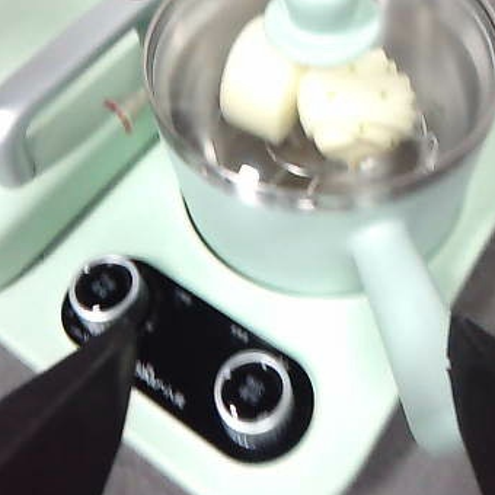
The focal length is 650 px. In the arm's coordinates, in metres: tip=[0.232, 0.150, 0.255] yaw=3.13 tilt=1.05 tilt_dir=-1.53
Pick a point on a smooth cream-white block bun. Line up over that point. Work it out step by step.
Smooth cream-white block bun: at (258, 79)
Spot straight below the gripper: below the picture
Offset right in the picture ≈ -0.024 m
Offset up in the picture ≈ 0.179 m
Picture right, in the arm's axes = (cos(yaw), sin(yaw)) = (cos(3.13), sin(3.13)) = (-1.000, 0.012)
Picture up, in the arm's axes = (-sin(yaw), cos(yaw)) = (-0.012, -1.000)
Move = offset right × picture right + offset up × picture up = -0.024 × (-1.000, 0.012) + 0.179 × (-0.012, -1.000) = (0.022, -0.179) m
New position = tip + move = (0.232, 0.150) + (0.022, -0.179) = (0.254, -0.029) m
Length of the move = √(0.022² + (-0.179)²) = 0.180 m
Already lined up (within 0.02 m)? 0.180 ≥ 0.02, so no
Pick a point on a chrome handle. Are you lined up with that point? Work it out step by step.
Chrome handle: at (125, 10)
Spot straight below the gripper: below the picture
Offset right in the picture ≈ -0.093 m
Offset up in the picture ≈ 0.225 m
Picture right, in the arm's axes = (cos(yaw), sin(yaw)) = (cos(3.13), sin(3.13)) = (-1.000, 0.012)
Picture up, in the arm's axes = (-sin(yaw), cos(yaw)) = (-0.012, -1.000)
Move = offset right × picture right + offset up × picture up = -0.093 × (-1.000, 0.012) + 0.225 × (-0.012, -1.000) = (0.090, -0.226) m
New position = tip + move = (0.232, 0.150) + (0.090, -0.226) = (0.322, -0.076) m
Length of the move = √(0.090² + (-0.226)²) = 0.243 m
Lined up (within 0.02 m)? 0.243 ≥ 0.02, so no
